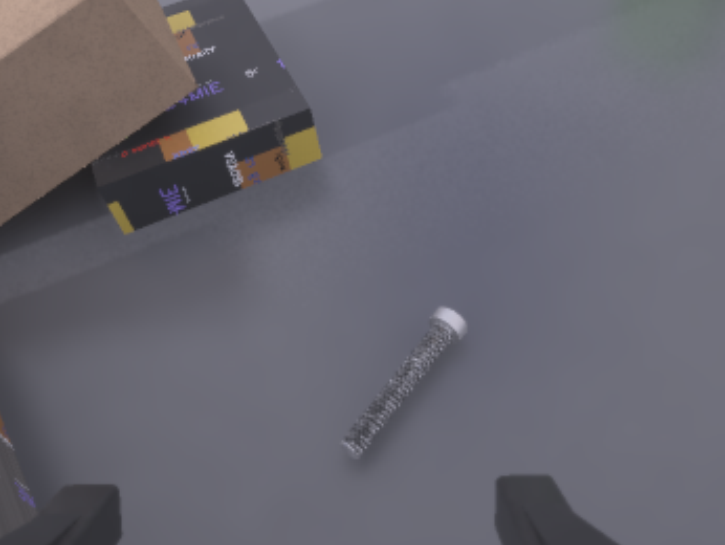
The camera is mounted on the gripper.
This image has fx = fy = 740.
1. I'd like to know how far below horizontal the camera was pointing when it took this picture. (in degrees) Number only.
52
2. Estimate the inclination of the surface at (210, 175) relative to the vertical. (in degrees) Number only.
0
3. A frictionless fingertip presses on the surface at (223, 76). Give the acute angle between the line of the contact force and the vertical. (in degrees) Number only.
0
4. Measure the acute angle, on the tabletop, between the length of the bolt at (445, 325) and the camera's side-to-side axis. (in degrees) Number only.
52
